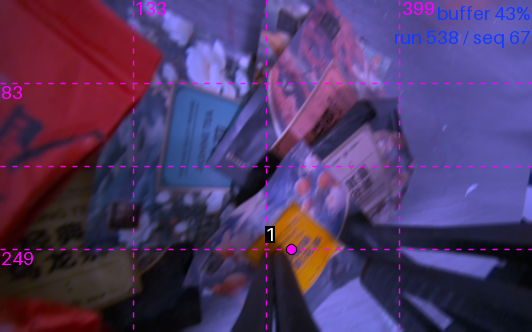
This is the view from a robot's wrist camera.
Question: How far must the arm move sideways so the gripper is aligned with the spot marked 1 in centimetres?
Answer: Right: 1.0 cm.

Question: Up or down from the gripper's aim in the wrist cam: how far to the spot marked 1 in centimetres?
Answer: Up: 1.9 cm.

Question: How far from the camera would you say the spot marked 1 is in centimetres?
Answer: Approximately 8.2 cm.

